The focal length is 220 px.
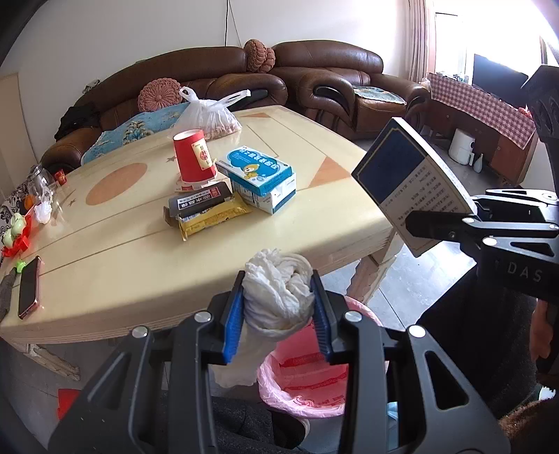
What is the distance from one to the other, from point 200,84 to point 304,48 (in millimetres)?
1024

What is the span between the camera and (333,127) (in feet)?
4.860

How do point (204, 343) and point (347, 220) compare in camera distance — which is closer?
point (204, 343)

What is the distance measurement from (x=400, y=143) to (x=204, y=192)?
0.941 ft

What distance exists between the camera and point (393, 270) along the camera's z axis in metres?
0.755

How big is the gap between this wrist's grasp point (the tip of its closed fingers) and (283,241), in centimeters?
15.1

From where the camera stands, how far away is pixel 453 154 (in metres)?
1.514

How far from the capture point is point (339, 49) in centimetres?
157.3

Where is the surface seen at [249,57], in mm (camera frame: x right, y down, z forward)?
(-264, -1455, 1436)

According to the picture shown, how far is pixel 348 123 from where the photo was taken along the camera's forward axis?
1.485 meters

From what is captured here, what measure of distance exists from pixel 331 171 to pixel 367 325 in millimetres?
373

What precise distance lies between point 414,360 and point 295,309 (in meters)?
0.057

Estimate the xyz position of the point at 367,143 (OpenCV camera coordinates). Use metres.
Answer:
(0.752, -0.704, 1.652)

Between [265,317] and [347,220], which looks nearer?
[265,317]

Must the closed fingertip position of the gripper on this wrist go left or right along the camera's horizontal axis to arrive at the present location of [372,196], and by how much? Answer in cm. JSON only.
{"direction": "right", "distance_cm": 7.1}

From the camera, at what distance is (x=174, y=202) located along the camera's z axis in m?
0.310

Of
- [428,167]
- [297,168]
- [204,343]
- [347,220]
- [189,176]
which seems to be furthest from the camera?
[297,168]

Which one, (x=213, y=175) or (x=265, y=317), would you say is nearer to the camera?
(x=265, y=317)

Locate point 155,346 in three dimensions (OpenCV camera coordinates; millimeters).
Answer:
(-47, 46, 62)

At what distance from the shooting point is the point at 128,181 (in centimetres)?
44.5

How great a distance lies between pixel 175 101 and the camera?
128.7 centimetres

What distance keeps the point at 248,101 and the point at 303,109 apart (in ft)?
1.307

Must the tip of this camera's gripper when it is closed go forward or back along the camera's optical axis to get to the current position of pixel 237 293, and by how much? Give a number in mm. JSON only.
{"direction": "back", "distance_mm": 34}

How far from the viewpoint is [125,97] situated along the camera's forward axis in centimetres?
119.7

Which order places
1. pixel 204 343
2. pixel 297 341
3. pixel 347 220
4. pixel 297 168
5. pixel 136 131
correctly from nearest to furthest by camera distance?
pixel 204 343, pixel 347 220, pixel 297 168, pixel 297 341, pixel 136 131

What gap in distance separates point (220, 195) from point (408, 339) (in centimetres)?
30.5

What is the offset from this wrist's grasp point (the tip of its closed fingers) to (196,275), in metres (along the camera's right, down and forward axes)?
(-0.103, 0.028, 0.115)
